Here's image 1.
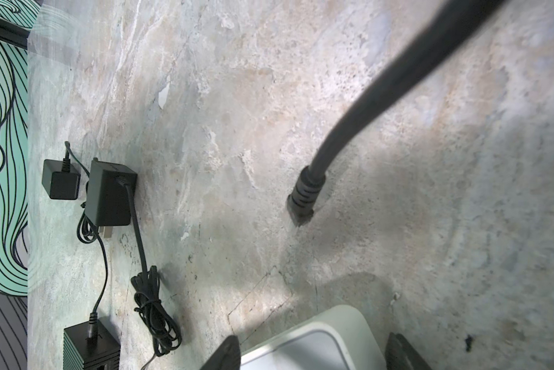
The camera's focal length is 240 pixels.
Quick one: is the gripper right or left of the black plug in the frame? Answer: right
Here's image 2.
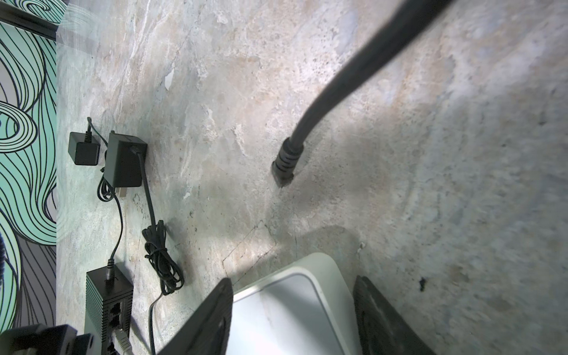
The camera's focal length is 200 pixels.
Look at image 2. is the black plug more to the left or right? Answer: left
